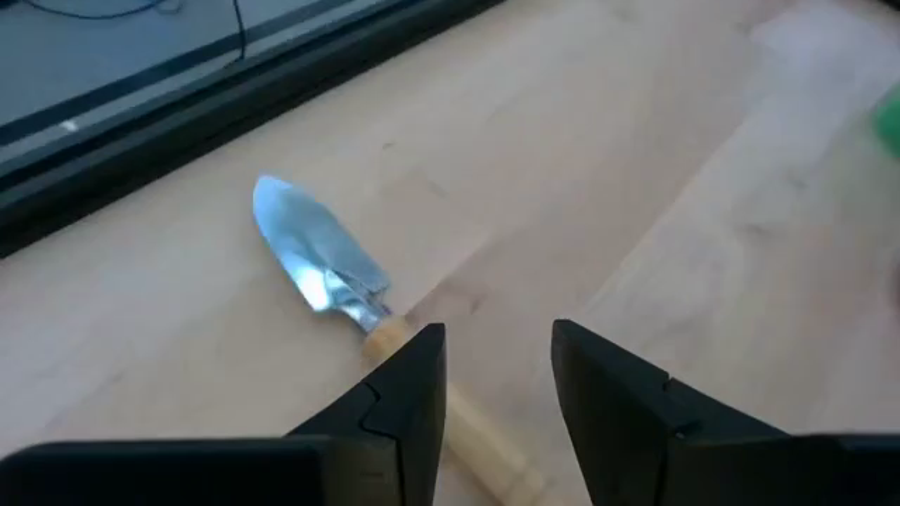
How big is the gap between the gripper tips and the wooden-handled trowel near x=339, y=279?
(a) 3 inches
(b) 10 inches
(c) 5 inches
(d) 7 inches
Answer: (a)
How big is the gap between the gripper tips and the wooden handle near x=488, y=454?
(a) 1 inch
(b) 3 inches
(c) 2 inches
(d) 5 inches
Answer: (c)
